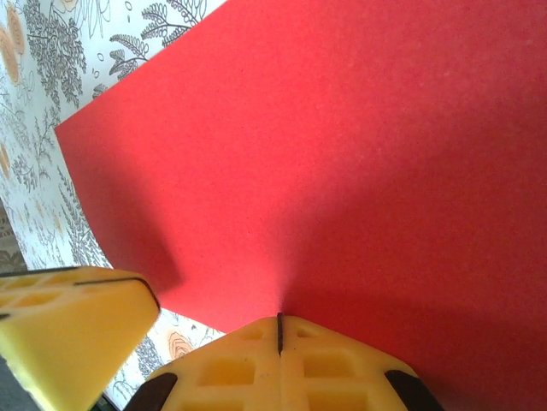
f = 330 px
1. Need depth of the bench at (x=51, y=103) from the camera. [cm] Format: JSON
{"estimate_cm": 20.0}
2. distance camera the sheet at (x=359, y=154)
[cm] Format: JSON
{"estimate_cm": 6.4}
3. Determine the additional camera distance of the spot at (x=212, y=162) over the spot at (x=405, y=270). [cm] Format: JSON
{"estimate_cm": 3.4}
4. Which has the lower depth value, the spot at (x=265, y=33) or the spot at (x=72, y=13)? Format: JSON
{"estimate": "spot at (x=265, y=33)"}
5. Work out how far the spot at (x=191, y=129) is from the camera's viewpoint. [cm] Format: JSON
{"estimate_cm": 10.1}
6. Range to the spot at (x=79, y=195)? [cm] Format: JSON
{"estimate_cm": 20.2}
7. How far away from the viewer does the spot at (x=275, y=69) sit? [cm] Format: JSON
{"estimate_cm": 7.3}
